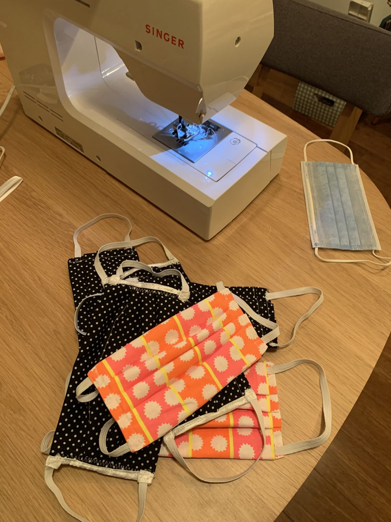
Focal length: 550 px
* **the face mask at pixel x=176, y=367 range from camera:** 0.570 m
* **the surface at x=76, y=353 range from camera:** 0.597 m
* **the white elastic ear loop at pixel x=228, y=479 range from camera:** 0.527 m
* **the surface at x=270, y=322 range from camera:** 0.617 m
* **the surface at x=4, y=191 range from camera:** 0.729 m
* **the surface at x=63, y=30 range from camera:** 0.673 m
